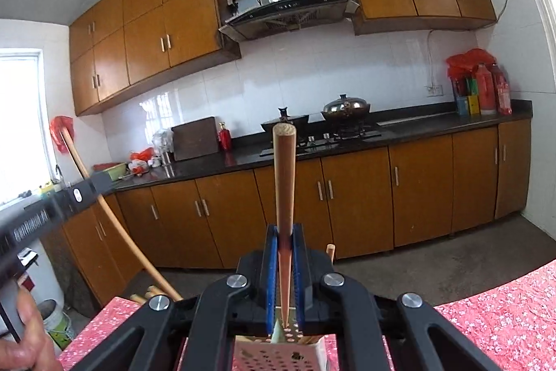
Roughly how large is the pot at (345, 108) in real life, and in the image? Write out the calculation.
Actual span ~ 29.4 cm
Opposite edges: (323, 109), (370, 105)
Apparent span = sqrt((370 - 323)**2 + (109 - 105)**2) = 47 px
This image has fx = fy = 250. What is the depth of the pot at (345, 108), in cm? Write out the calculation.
Depth = focal length * actual span / apparent span = 250 * 29.4 / 47 = 156.4 cm
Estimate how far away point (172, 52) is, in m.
1.49
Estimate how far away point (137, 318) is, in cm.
5.3
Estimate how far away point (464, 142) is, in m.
1.21
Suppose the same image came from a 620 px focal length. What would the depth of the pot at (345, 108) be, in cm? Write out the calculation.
Depth = focal length * actual span / apparent span = 620 * 29.4 / 47 = 387.8 cm
